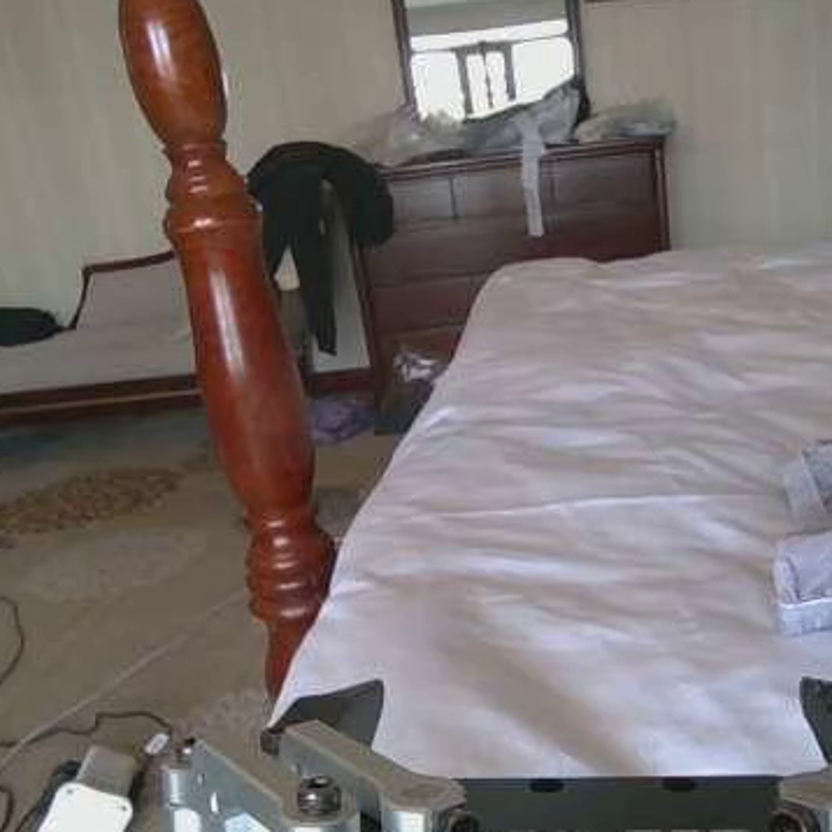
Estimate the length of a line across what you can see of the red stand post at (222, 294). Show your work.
True size: about 7.6 cm
Opposite edges: (188, 303), (270, 284)
Apparent size = sqrt((270 - 188)^2 + (303 - 284)^2) = 84 px
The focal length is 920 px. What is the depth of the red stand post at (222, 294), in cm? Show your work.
Depth = focal length * true size / apparent size = 920 * 7.6 / 84 = 83.2 cm
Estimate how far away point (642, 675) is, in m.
0.406
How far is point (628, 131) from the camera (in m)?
3.230
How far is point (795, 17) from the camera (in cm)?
354.8
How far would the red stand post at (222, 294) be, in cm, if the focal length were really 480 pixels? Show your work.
Depth = focal length * true size / apparent size = 480 * 7.6 / 84 = 43.4 cm
